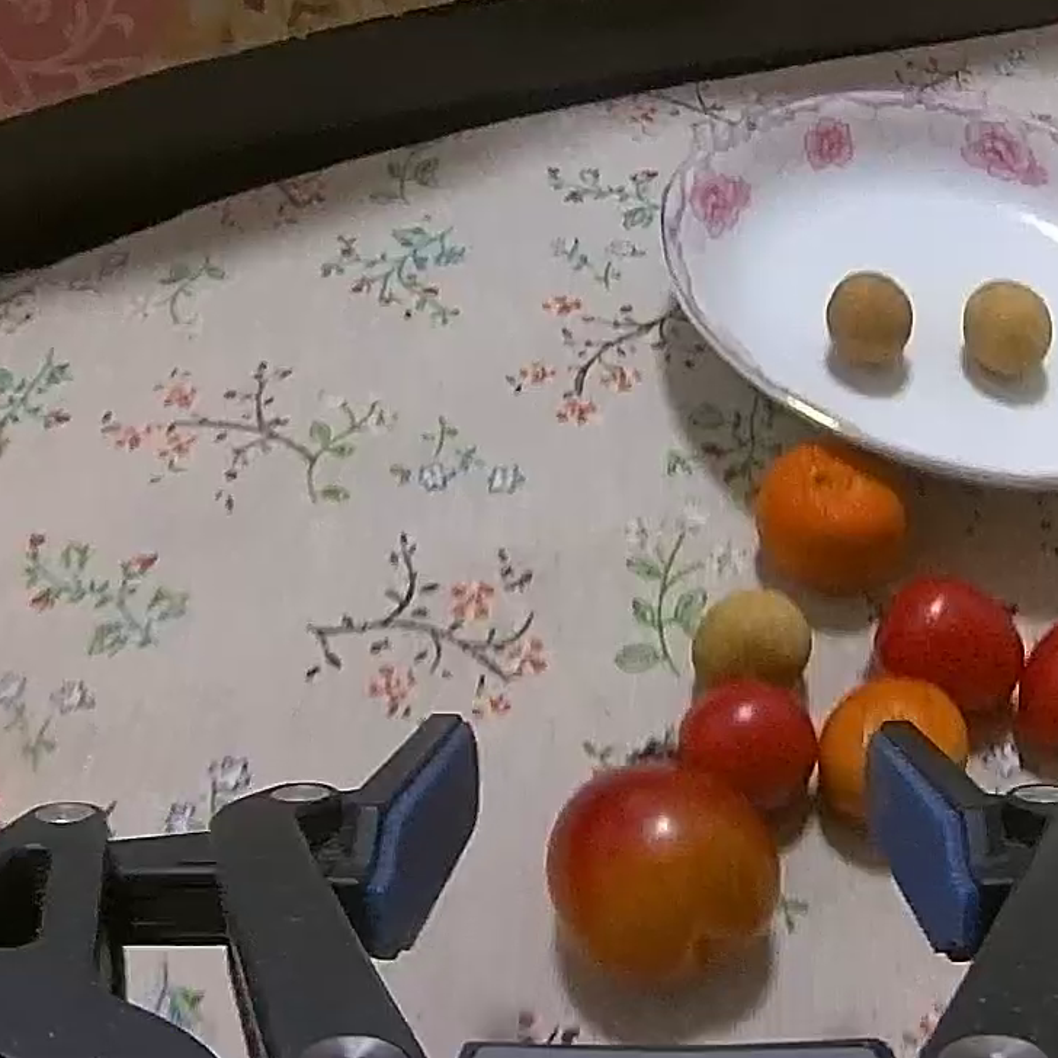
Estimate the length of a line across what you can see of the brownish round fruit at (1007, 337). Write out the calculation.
Real size ≈ 2.9 cm
Edges: (1007, 281), (1007, 380)
Size in the image = 380 − 281 = 99 px
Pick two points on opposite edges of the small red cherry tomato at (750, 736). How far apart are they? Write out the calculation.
Real size ≈ 2.8 cm
Edges: (691, 706), (811, 768)
Size in the image = √((811 − 691)² + (768 − 706)²) = 135 px
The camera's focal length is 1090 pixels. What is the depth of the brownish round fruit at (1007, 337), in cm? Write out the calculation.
Depth = focal length × real size / size in the image = 1090 × 2.9 / 99 = 31.9 cm
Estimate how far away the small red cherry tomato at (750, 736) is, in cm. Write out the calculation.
Depth = focal length × real size / size in the image = 1090 × 2.8 / 135 = 22.6 cm
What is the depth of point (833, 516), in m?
0.250
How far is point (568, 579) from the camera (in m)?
0.265
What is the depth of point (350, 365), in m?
0.309
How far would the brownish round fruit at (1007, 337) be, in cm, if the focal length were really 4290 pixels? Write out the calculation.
Depth = focal length × real size / size in the image = 4290 × 2.9 / 99 = 125.7 cm
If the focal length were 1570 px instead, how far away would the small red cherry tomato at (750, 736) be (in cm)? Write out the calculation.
Depth = focal length × real size / size in the image = 1570 × 2.8 / 135 = 32.6 cm
